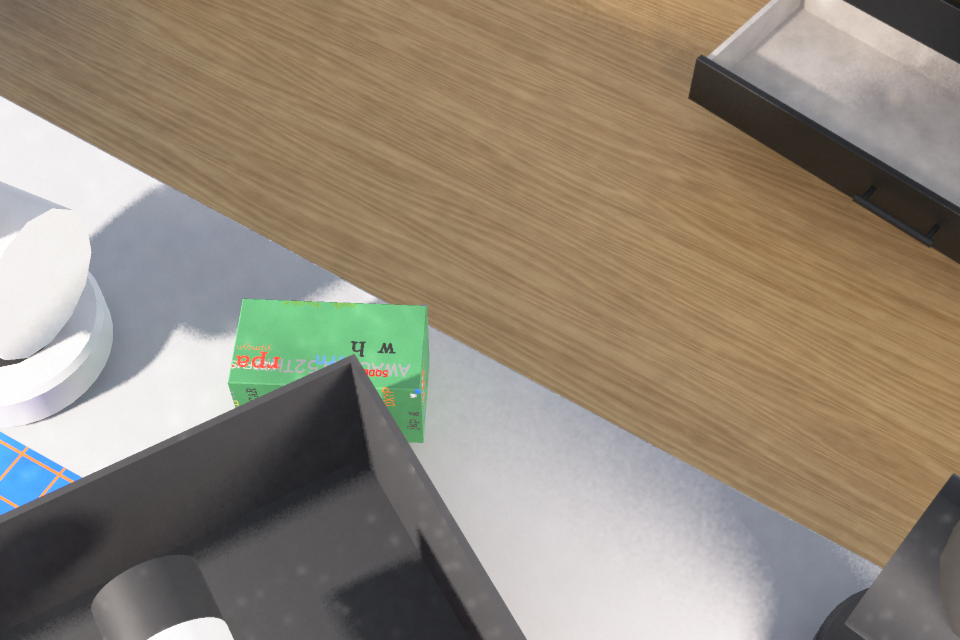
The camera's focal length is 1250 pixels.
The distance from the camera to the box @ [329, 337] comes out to 0.803 metres.
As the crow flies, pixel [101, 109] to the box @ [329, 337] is 1.244 metres.
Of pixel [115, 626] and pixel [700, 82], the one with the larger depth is pixel [700, 82].
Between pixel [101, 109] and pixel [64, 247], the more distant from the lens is pixel [101, 109].
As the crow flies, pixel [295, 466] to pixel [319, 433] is 0.032 metres.
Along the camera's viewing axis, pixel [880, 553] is 1.506 metres out.
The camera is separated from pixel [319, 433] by 0.776 metres.
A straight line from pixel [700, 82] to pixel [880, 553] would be 0.681 metres long.
